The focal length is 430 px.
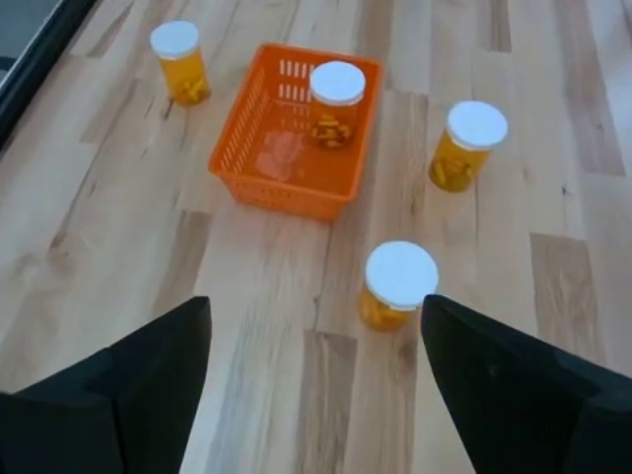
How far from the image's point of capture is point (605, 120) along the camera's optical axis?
43.8cm

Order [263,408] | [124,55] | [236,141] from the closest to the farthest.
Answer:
[263,408] → [236,141] → [124,55]

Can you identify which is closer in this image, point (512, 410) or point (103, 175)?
point (512, 410)

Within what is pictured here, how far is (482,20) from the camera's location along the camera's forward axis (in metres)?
0.505

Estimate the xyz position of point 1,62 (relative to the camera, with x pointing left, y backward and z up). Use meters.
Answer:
(1.239, -1.578, 0.690)

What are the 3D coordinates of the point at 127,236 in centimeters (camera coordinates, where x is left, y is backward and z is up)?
(16.0, -34.8, 0.1)

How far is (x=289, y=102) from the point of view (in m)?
0.423

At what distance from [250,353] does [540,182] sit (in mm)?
296

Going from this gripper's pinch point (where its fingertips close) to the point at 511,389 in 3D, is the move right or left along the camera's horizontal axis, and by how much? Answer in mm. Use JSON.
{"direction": "right", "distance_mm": 31}

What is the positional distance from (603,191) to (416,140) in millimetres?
168

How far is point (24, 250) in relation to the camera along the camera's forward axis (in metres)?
0.337

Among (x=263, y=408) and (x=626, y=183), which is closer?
(x=263, y=408)

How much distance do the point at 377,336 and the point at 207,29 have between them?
1.274ft

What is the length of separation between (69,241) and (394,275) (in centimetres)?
26.7

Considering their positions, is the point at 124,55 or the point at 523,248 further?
the point at 124,55

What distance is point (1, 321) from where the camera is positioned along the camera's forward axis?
0.307m

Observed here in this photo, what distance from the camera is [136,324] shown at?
0.314 meters

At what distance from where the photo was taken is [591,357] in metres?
0.323

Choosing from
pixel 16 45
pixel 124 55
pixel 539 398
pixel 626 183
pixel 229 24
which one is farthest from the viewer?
pixel 16 45

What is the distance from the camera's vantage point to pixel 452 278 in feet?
1.139

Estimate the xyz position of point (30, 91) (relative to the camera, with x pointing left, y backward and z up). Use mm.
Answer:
(295, -417, 151)

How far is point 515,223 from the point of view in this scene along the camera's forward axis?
375mm

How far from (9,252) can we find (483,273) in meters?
0.390

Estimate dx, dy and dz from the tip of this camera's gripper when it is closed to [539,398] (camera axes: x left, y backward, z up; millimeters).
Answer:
(-32, 44, -4)

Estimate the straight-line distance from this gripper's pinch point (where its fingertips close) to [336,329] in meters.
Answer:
0.218

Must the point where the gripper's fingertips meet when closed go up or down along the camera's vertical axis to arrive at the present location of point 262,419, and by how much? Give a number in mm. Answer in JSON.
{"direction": "down", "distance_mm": 105}

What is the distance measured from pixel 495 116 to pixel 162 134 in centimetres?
29.4
